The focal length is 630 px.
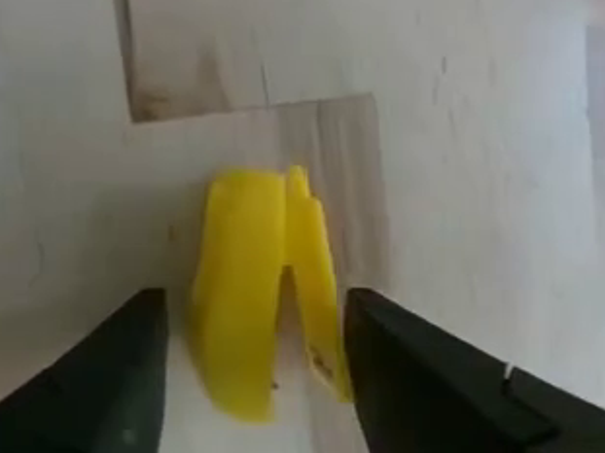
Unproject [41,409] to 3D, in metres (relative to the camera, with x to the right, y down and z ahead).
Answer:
(-0.027, 0.019, 0.063)

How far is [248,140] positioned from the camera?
0.11 metres

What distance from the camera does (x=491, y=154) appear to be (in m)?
0.13

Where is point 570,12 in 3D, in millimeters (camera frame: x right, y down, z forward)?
(51, -41, 129)

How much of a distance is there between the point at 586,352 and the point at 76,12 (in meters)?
0.12

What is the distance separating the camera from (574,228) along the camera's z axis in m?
0.14

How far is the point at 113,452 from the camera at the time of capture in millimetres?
65

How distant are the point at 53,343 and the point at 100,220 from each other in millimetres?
22

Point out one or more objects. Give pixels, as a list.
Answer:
- yellow tape ring (257,315)

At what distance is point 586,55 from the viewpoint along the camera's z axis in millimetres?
132

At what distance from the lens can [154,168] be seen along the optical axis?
0.344 ft

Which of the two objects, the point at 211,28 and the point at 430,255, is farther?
the point at 430,255

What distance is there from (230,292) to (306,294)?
0.040 feet

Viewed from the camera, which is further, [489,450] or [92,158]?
[92,158]

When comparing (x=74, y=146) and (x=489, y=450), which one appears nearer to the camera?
(x=489, y=450)

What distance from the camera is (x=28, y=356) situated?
0.335 feet

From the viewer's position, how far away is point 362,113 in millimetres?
117

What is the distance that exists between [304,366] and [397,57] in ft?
0.19
